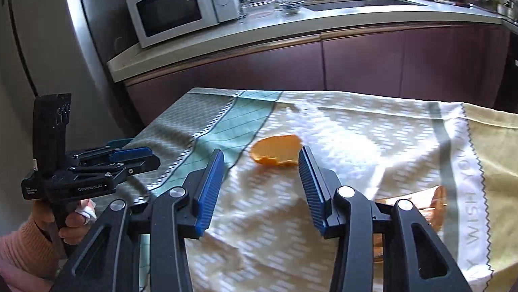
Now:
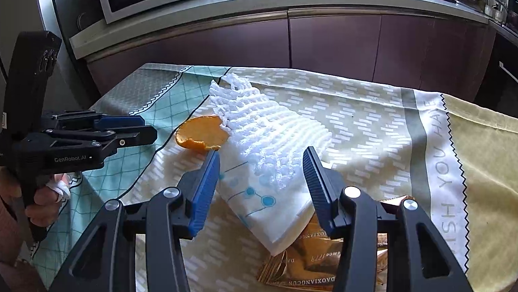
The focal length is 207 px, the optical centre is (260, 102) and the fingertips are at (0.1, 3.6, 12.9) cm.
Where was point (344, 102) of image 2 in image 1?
[384, 117]
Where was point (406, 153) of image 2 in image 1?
[436, 155]
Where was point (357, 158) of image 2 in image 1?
[399, 162]
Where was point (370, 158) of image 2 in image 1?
[409, 161]
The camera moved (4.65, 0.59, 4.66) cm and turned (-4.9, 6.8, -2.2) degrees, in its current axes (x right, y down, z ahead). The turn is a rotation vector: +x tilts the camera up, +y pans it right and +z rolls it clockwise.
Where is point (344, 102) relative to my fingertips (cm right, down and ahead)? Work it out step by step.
Match in image 1: (384, 117)
Lens distortion: too large to triangulate
Depth ~ 25.2 cm
Right of the camera ~ 10.9 cm
Down from the camera ~ 0.0 cm
Offset = (right, down, depth) - fingertips = (10.9, 0.0, 25.2) - (0.1, 3.6, 12.9) = (10.8, -3.6, 12.3) cm
Between the fingers? no
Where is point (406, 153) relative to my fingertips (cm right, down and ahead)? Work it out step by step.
Match in image 1: (436, 155)
Lens distortion: too large to triangulate
Depth ~ 16.9 cm
Right of the camera ~ 15.0 cm
Down from the camera ~ 5.2 cm
Offset = (right, down, depth) - fingertips = (15.0, 5.2, 16.9) - (0.1, 3.6, 12.9) = (14.9, 1.6, 4.0) cm
Between the fingers? no
